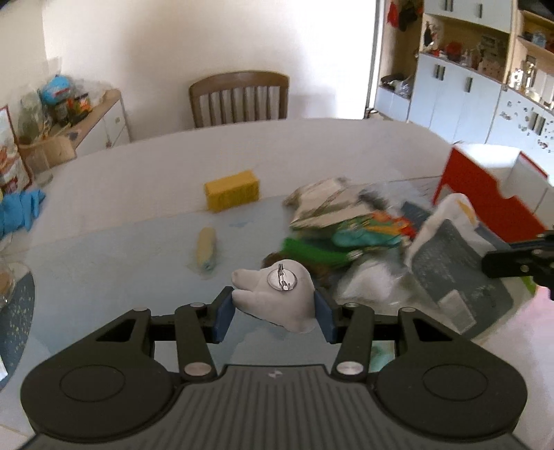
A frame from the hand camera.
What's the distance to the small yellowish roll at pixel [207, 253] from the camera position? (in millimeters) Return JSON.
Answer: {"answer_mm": 265}
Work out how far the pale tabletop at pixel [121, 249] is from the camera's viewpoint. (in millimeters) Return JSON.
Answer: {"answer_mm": 290}
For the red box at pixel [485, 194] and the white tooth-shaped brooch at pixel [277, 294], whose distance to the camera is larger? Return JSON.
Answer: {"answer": "red box"}
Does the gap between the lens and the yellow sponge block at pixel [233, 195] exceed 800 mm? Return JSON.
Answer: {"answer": false}
